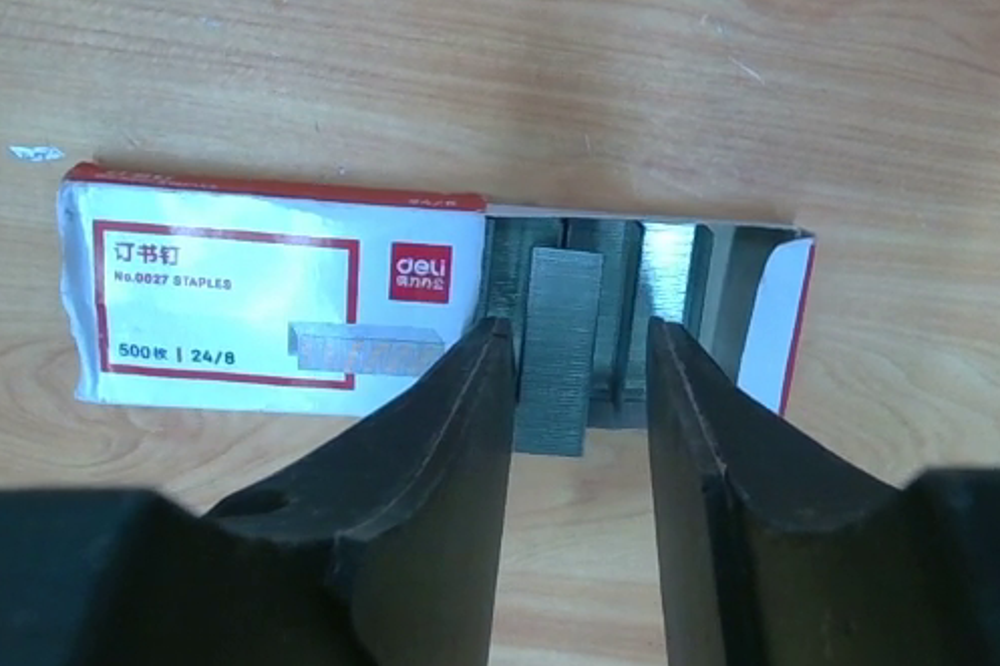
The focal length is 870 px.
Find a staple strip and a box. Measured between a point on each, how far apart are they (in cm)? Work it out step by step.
Staple strip: at (558, 371), depth ~ 15.4 cm
Box: at (240, 296), depth ~ 14.2 cm
Gap in the image plane ~ 5.4 cm
Depth gap = 15.4 - 14.2 = 1.2 cm
Total distance = sqrt(gap in the image plane**2 + depth gap**2) = sqrt(5.4**2 + 1.2**2) = 5.5 cm
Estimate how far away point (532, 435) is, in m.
0.158
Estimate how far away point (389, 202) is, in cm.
14.5
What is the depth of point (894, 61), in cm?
15.3
